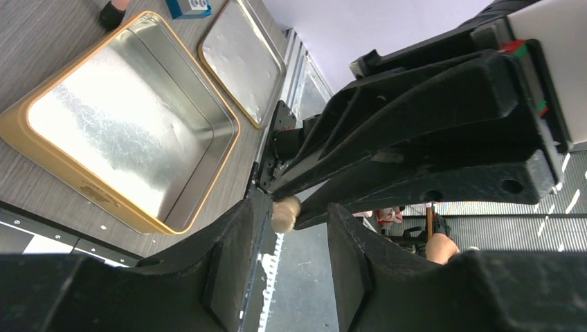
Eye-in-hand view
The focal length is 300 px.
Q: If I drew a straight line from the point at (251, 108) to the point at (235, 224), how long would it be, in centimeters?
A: 46.1 centimeters
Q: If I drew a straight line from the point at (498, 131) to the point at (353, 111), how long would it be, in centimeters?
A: 6.8 centimeters
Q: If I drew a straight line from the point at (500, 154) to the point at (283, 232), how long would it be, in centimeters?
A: 10.3 centimeters
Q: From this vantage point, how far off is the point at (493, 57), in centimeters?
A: 9.9 centimeters
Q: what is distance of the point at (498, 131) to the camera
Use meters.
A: 0.123 meters
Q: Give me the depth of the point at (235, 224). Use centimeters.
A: 10.5 centimeters
